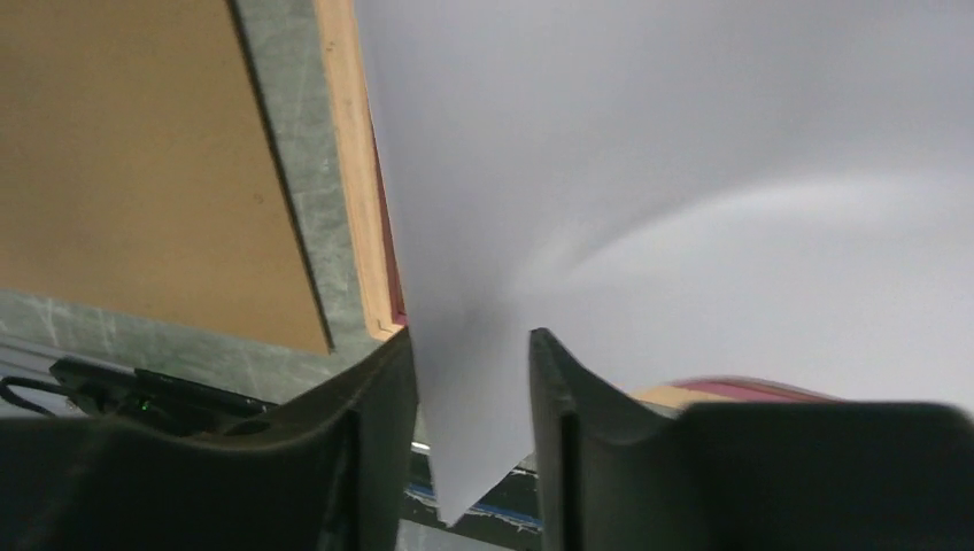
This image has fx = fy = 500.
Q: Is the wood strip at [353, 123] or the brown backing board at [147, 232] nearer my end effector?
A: wood strip
